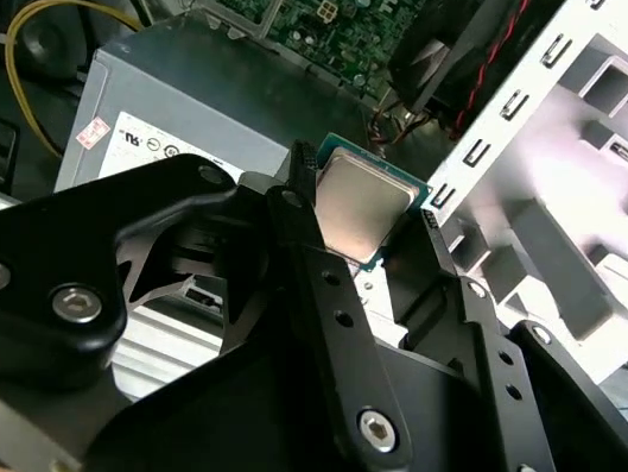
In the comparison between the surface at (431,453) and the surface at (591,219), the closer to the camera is the surface at (431,453).
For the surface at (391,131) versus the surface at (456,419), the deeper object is the surface at (391,131).
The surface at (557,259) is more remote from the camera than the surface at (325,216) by seventeen centimetres.
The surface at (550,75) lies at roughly sixteen centimetres from the camera.
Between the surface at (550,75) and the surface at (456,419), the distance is fourteen centimetres.
